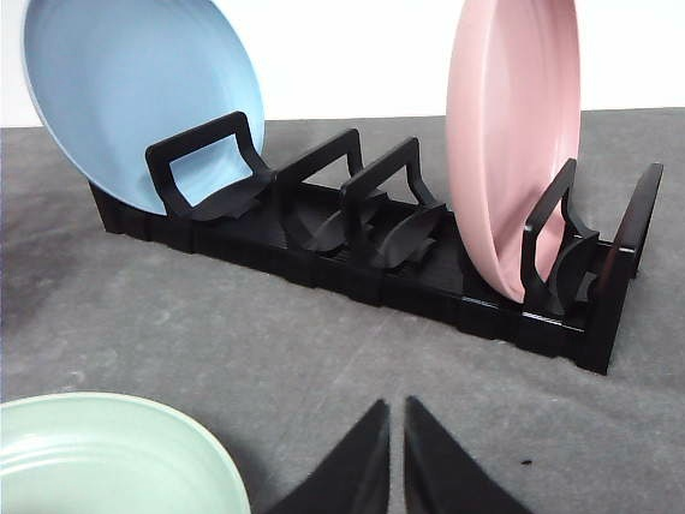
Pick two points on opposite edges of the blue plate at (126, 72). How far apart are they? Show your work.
Real span ≈ 18.5 cm
Edge pixels: (36, 107), (262, 107)
Apparent span = 262 − 36 = 226 px
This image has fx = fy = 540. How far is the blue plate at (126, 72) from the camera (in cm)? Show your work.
Depth = focal length × real span ÷ apparent span = 540 × 18.5 ÷ 226 = 44.2 cm
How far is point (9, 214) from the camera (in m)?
0.484
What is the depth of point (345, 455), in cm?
9.6
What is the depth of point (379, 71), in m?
0.666
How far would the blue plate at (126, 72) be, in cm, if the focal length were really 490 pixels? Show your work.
Depth = focal length × real span ÷ apparent span = 490 × 18.5 ÷ 226 = 40.1 cm
